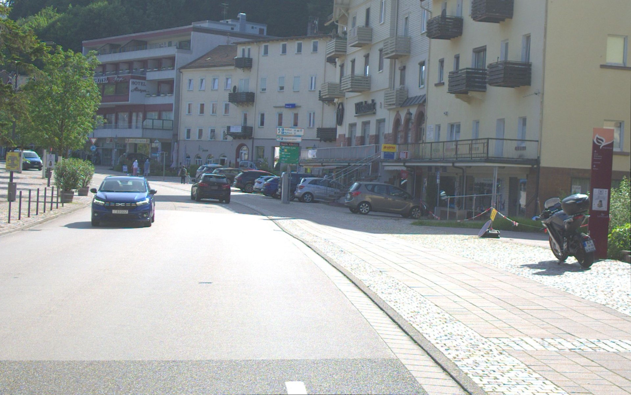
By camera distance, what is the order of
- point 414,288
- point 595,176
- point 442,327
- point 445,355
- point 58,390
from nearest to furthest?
point 58,390 < point 445,355 < point 442,327 < point 414,288 < point 595,176

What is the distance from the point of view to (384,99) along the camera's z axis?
77168mm

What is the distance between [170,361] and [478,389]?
264 centimetres

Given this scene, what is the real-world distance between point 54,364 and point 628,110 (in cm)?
4351

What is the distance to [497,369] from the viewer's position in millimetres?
9366

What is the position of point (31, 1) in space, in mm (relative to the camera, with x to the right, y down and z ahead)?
(-11449, -7717, 45684)

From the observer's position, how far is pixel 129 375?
8.82 metres

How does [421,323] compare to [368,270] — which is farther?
[368,270]

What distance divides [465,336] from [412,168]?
49.3m

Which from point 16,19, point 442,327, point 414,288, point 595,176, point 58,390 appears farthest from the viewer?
point 595,176

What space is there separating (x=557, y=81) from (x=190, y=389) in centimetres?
4242

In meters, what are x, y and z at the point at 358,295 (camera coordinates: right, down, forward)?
(0.60, 1.36, 15.24)

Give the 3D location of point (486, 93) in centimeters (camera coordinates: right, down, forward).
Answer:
(858, -490, 5590)

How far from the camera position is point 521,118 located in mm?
52294

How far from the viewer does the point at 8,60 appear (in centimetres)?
4664

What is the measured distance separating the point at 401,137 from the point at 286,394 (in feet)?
213

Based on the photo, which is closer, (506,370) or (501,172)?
(506,370)

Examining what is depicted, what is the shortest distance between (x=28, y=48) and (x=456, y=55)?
26338mm

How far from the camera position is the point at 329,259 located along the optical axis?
2217 cm

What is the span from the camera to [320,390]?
27.1 feet

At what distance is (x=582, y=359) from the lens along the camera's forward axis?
399 inches

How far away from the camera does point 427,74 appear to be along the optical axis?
6847 cm
